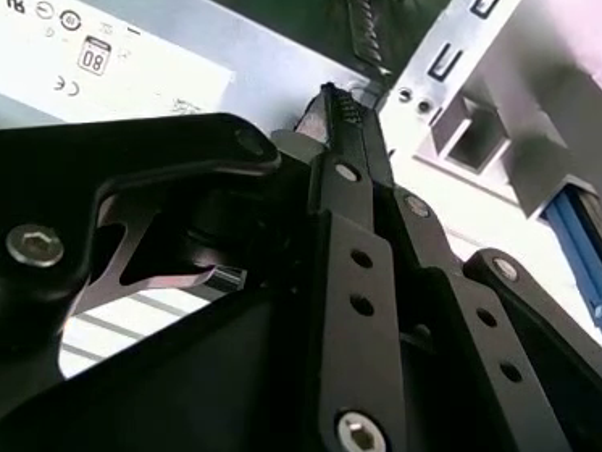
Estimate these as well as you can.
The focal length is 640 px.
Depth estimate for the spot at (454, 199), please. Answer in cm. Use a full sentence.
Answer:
The estimated depth of the spot at (454, 199) from the camera is 42.0 cm.
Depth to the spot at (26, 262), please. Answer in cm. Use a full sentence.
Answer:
The estimated depth of the spot at (26, 262) from the camera is 7.4 cm.
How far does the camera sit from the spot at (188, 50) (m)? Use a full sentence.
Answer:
The spot at (188, 50) has a depth from the camera of 0.198 m.
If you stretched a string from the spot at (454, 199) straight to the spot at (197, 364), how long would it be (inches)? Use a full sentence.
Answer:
The segment joining the spot at (454, 199) and the spot at (197, 364) has a length of 14.3 in.
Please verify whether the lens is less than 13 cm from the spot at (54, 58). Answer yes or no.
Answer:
No
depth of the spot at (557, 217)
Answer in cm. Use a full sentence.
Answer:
The distance between the lens and the spot at (557, 217) is 35.6 cm.
